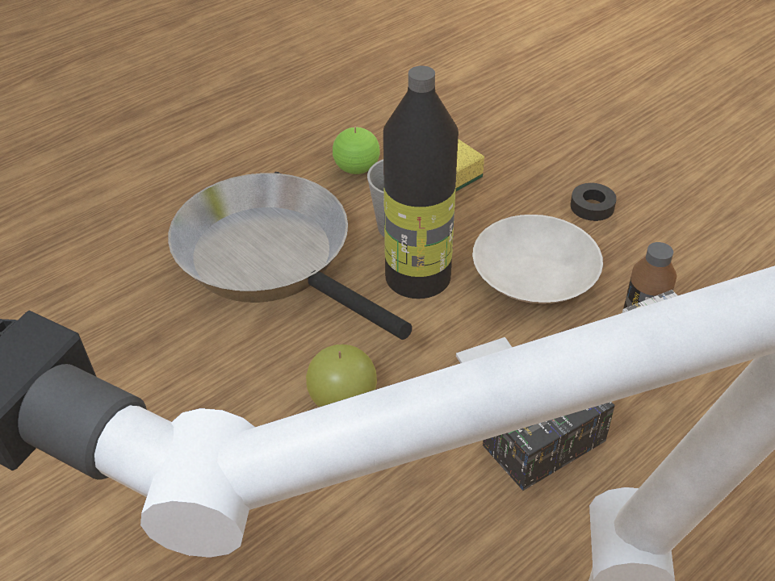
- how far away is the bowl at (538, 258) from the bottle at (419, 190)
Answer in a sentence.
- The estimated distance from the bowl at (538, 258) to the bottle at (419, 190) is 25 centimeters.
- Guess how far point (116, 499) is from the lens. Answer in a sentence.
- The camera sees point (116, 499) at a depth of 103 centimeters.
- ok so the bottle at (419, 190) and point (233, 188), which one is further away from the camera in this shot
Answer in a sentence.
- Comparing point (233, 188) and the bottle at (419, 190), the more distant object is point (233, 188).
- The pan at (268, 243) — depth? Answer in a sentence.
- The pan at (268, 243) has a depth from the camera of 132 centimeters.
